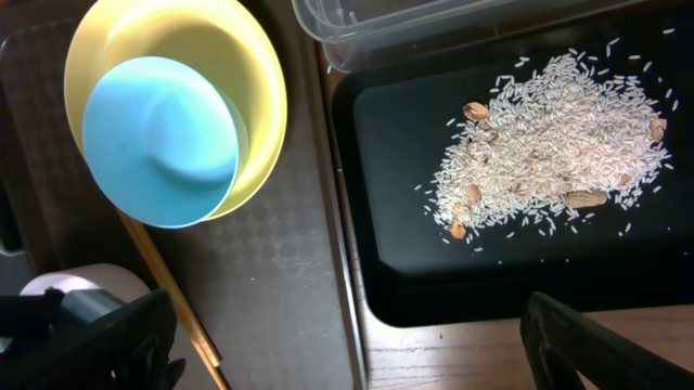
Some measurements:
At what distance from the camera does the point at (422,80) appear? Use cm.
25.9
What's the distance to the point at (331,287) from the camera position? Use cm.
30.5
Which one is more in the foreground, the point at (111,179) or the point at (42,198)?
point at (111,179)
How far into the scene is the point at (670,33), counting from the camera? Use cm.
23.0
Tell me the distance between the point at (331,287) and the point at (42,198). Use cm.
28.4
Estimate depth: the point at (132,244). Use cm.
32.4
